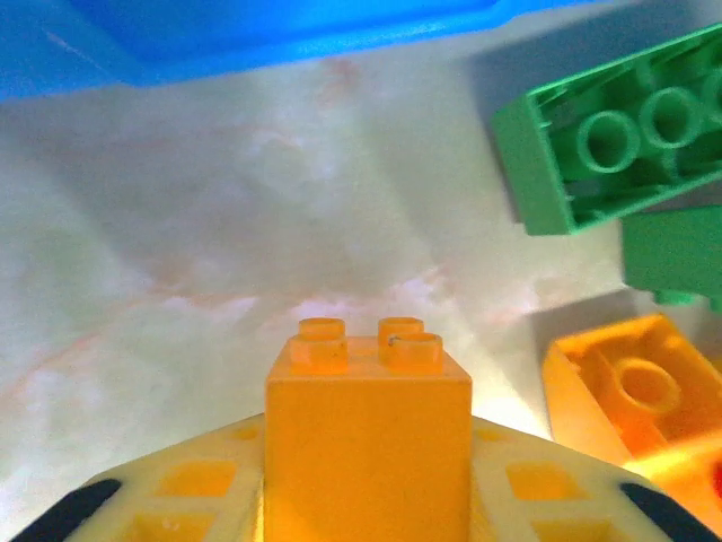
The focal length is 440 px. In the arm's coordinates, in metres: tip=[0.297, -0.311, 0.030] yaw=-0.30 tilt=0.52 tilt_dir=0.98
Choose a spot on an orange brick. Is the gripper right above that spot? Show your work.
Orange brick: at (368, 418)
Going straight down, the gripper lands at: (366, 409)
Offset right in the picture ≈ -0.004 m
Offset up in the picture ≈ 0.007 m (measured in the arm's xy plane; from this camera angle, the point appears below the landing spot)
Picture right, in the arm's axes = (cos(yaw), sin(yaw)) = (cos(-0.30), sin(-0.30)) = (0.955, -0.296)
Picture up, in the arm's axes = (-sin(yaw), cos(yaw)) = (0.296, 0.955)
Move = offset right × picture right + offset up × picture up = -0.004 × (0.955, -0.296) + 0.007 × (0.296, 0.955) = (-0.002, 0.008) m
Target = tip + move = (0.297, -0.311) + (-0.002, 0.008) = (0.295, -0.303) m
Distance to move = √((-0.002)² + 0.008²) = 0.008 m
Lined up (within 0.02 m)? 0.008 < 0.02, so yes
